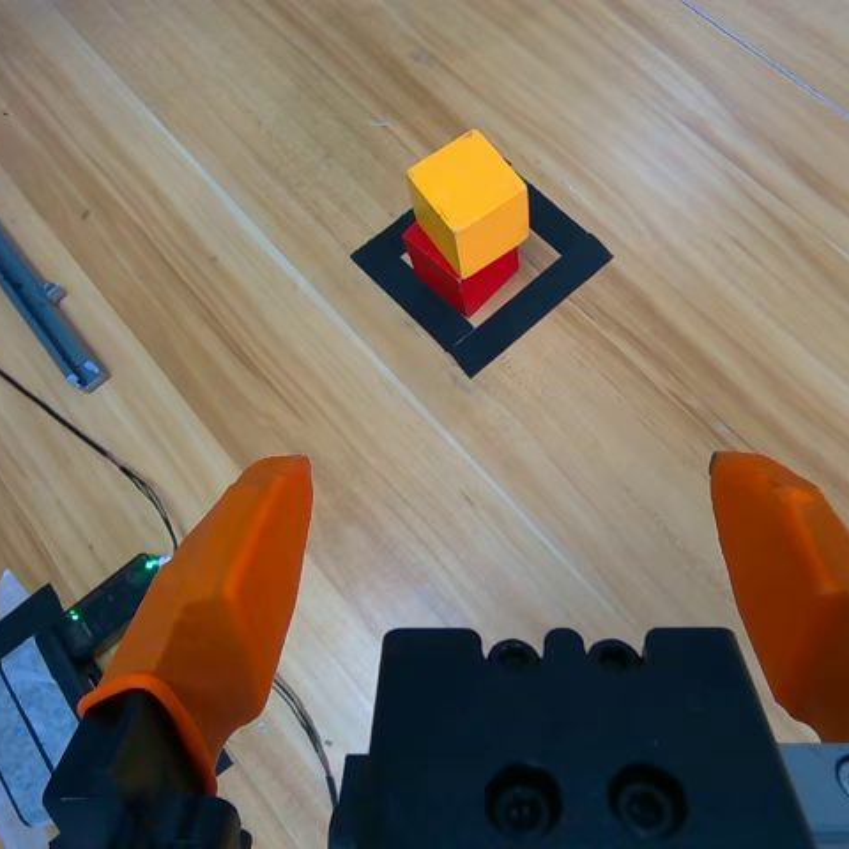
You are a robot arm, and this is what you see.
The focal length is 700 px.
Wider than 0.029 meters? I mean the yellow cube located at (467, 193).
yes

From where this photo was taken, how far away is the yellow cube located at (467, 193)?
12 inches

